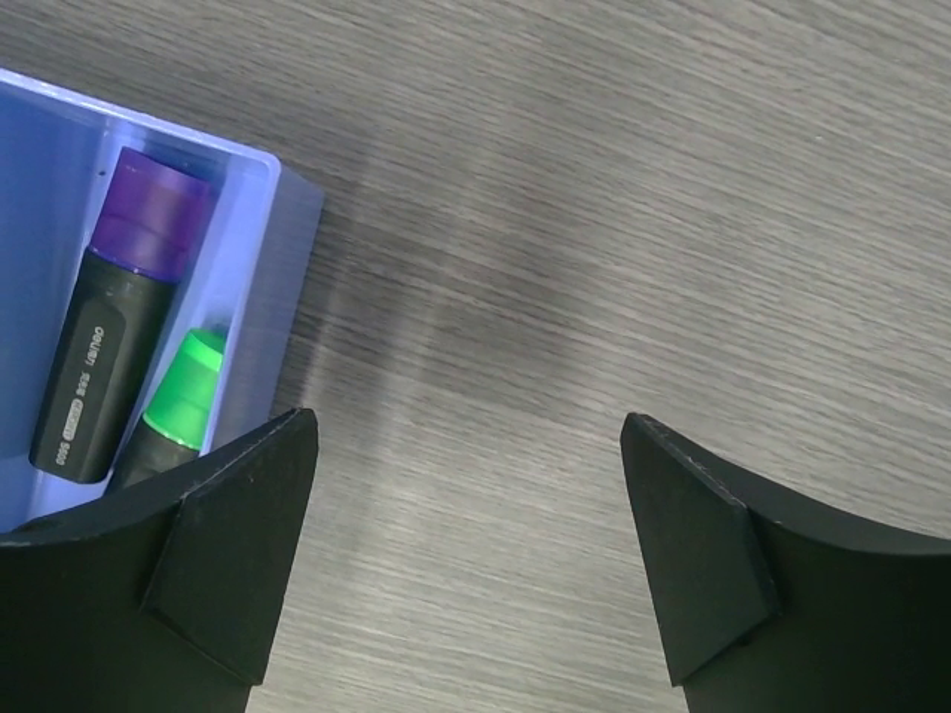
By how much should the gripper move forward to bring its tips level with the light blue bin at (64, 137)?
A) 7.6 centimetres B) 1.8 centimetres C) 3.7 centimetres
A
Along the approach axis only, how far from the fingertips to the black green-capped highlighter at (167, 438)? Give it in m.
0.013 metres.
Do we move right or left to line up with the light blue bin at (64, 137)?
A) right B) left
B
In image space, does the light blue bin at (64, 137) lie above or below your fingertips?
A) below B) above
B
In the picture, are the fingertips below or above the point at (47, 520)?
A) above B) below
A
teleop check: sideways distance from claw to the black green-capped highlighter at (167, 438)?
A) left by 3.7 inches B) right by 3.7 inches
A
